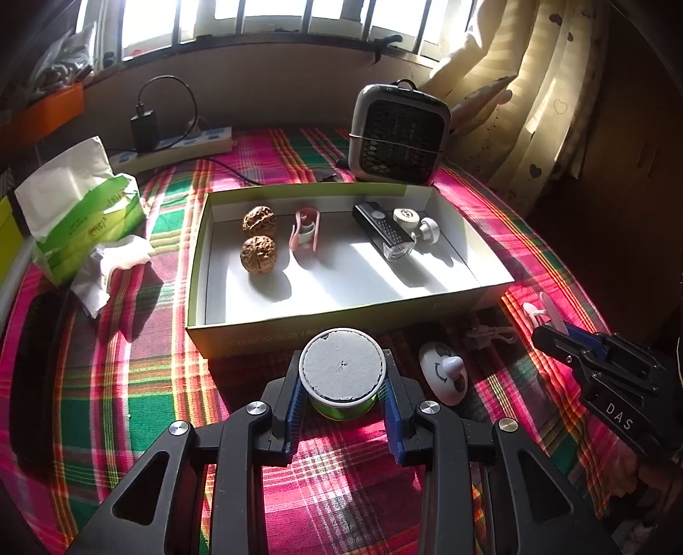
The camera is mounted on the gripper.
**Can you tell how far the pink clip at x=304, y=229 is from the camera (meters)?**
Maybe 0.220 meters.

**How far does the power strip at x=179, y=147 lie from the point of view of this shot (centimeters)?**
Depth: 30.8 centimeters.

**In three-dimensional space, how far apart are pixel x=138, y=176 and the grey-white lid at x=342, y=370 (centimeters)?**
Looks like 42.3 centimeters.

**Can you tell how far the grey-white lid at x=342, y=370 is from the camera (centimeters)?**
I'd say 9.7 centimeters.

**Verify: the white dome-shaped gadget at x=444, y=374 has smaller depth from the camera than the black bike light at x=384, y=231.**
yes

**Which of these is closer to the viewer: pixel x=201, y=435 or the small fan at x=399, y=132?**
Pixel x=201, y=435, I think.

